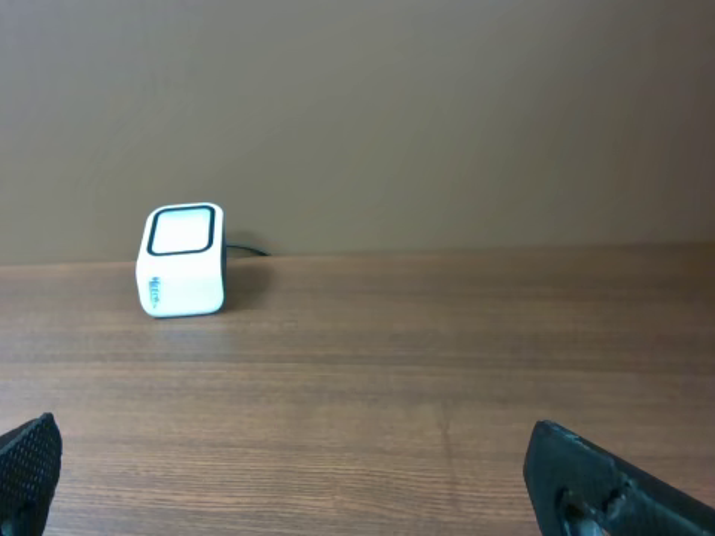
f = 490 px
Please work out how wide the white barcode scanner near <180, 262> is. About 0.095 m.
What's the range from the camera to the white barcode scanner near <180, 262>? About 0.503 m.
